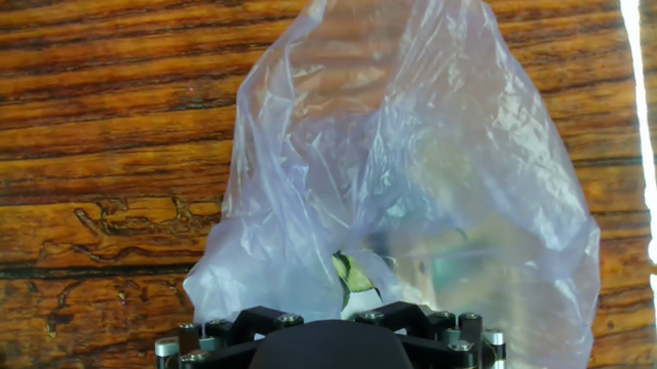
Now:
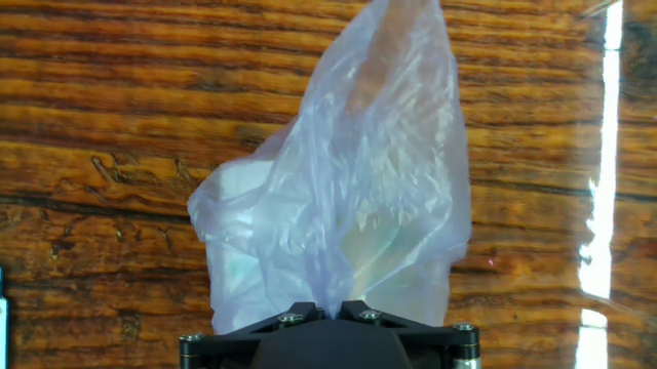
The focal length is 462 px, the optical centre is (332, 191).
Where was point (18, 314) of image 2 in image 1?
out of view
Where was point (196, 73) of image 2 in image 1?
[178, 90]
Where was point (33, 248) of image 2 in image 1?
[26, 328]
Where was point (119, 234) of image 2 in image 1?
[122, 296]
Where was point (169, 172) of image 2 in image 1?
[167, 214]
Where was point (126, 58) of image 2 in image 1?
[94, 87]
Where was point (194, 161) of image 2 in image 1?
[195, 195]
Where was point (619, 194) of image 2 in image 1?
out of view
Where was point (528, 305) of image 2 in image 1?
[620, 303]
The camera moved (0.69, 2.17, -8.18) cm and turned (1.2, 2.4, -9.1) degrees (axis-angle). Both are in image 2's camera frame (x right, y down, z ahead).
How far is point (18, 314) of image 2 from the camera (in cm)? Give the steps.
Same point in image 1: out of view, so can't triangulate
Depth ≈ 44.8 cm
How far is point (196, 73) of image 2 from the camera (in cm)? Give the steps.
Same point in image 1: (178, 90)
Lens distortion: small
With the camera's turn undone = (178, 90) rotated by (-1.2, -2.4, 9.1) degrees = (175, 74)
Parallax in x = 175 − 196 = -21 px
Pixels from centre = 175 − 332 = -157 px
Depth = (focal length × move right − pixels from centre × move ahead) ÷ parallax = (462 × 0.69 − (-157) × (-8.18)) ÷ (-21) = (318.78 − 1284.26) ÷ (-21) = -965.48 ÷ (-21) = 46.0 cm
